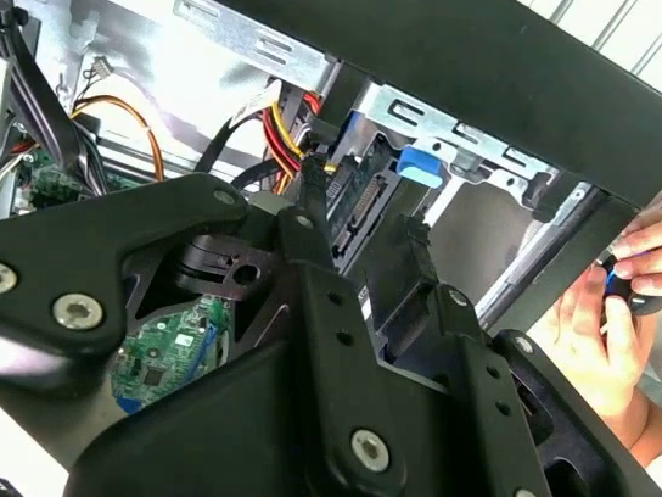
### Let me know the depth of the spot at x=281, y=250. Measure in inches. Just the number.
4.0

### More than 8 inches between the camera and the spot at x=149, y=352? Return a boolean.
true

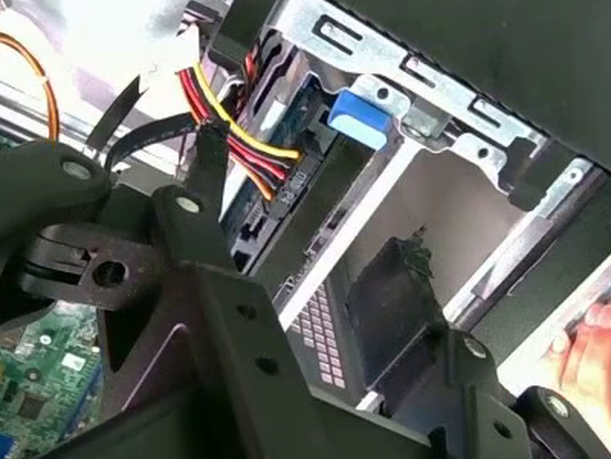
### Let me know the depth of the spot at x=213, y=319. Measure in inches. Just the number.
3.2

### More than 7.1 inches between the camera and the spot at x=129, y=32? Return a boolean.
true

